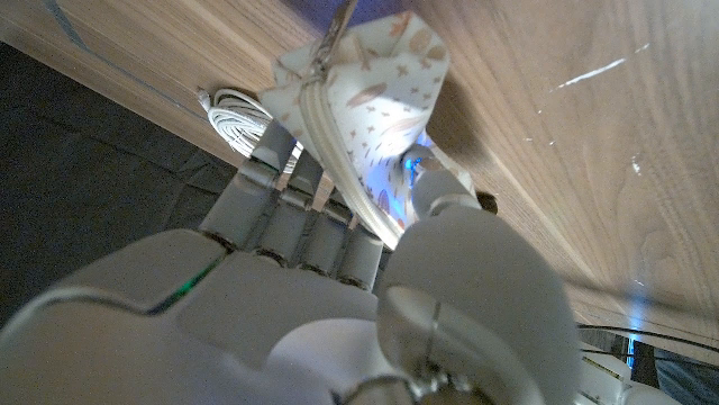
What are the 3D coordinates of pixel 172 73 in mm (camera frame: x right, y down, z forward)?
(-220, -150, 301)

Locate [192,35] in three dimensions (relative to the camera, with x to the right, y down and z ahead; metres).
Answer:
(-0.142, -0.140, 0.218)

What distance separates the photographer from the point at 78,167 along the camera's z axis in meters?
0.578

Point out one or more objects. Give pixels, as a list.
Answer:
- cable [239,113]
- pen bag [371,101]

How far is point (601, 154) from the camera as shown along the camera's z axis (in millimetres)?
170

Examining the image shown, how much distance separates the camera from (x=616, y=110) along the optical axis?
13.8 cm

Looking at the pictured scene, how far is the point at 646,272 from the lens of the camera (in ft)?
1.048

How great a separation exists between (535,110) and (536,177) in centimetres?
8.4

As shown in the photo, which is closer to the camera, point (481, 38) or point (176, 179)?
point (481, 38)

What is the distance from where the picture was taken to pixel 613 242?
279mm

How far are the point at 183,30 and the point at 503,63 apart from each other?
0.836 ft

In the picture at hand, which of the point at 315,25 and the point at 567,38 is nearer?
the point at 567,38

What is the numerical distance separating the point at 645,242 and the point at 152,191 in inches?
36.01

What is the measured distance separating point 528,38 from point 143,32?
0.326 meters

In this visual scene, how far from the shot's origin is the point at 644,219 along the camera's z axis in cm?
21.9

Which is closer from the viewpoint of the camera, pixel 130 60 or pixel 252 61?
pixel 252 61

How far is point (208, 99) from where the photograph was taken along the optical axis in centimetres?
31.7

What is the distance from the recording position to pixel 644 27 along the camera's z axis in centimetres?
10.2
